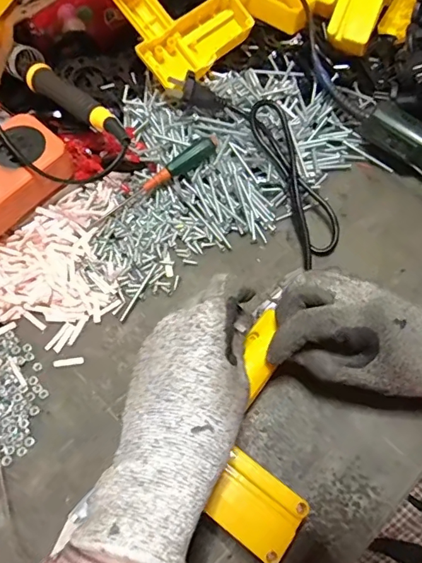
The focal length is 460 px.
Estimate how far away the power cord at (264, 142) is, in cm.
42.0
